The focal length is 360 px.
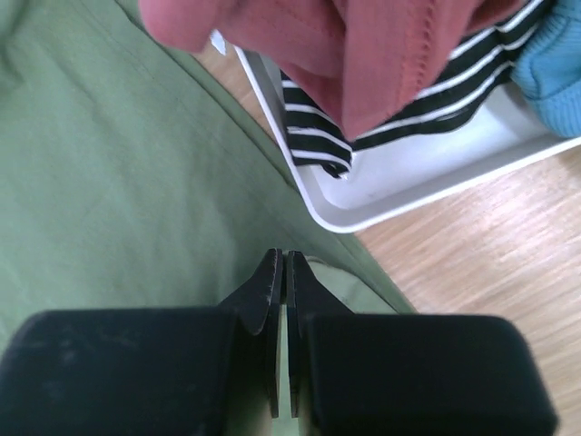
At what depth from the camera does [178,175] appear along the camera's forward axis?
21.9 centimetres

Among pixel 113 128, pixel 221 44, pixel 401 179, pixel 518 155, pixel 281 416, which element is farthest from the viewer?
pixel 281 416

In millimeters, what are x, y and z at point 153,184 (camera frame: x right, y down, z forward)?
(-87, -21, 223)

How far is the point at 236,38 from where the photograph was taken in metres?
0.114

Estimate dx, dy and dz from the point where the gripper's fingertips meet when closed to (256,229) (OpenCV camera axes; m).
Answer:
(-0.019, -0.011, 0.068)

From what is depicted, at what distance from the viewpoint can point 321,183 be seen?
0.579ft

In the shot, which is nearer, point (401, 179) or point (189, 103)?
point (401, 179)

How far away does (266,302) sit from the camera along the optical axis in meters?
0.090

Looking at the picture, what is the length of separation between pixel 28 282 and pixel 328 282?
219 millimetres

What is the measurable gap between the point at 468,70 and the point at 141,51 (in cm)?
17.7

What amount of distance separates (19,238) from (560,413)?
14.59 inches

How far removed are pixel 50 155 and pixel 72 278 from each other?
0.282 ft

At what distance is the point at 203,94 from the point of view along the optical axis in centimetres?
20.5

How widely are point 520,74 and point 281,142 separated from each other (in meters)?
0.094

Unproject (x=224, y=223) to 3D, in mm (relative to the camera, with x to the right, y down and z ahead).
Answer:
(-42, 4, 221)

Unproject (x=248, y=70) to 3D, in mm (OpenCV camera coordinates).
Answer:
(-18, -62, 150)

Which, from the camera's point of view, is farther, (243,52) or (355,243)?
(355,243)

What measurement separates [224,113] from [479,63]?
132 mm

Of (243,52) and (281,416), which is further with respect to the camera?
(281,416)

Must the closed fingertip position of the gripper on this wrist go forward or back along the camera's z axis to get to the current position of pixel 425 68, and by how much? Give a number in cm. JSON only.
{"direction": "back", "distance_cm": 5.5}

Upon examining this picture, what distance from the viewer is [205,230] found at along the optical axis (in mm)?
224

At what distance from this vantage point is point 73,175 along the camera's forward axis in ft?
0.761

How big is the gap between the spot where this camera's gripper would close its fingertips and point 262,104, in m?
0.068

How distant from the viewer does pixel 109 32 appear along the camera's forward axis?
208 millimetres

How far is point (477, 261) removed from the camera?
0.653 feet

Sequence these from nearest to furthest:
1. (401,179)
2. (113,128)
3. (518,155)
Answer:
(518,155)
(401,179)
(113,128)

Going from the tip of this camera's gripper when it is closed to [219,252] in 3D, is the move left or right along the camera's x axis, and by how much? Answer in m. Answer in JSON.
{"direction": "left", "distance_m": 0.043}
